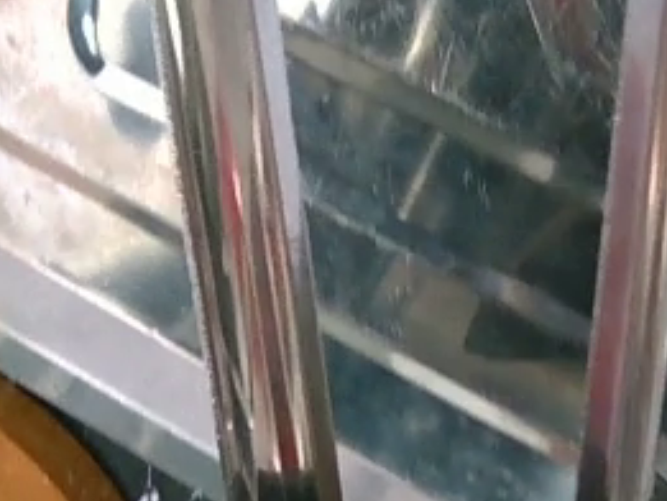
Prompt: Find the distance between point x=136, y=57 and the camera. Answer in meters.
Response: The depth is 0.182 meters.

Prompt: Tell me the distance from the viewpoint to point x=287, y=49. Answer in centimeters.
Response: 16.6 centimeters or so.

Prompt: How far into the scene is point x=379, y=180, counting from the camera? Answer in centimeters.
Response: Depth: 16.5 centimeters.

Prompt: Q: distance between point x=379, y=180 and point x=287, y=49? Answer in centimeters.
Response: Just about 2.5 centimeters.

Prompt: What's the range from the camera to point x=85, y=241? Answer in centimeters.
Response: The depth is 20.5 centimeters.

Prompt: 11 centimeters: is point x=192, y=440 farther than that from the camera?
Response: yep

